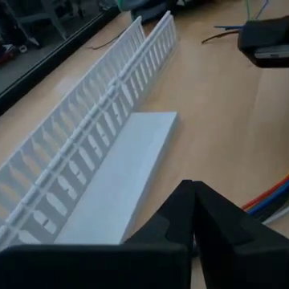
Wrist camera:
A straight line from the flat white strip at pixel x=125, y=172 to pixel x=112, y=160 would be 2.1 cm long.
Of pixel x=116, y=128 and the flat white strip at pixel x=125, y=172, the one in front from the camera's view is the flat white strip at pixel x=125, y=172.
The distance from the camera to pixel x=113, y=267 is 3.5 cm.
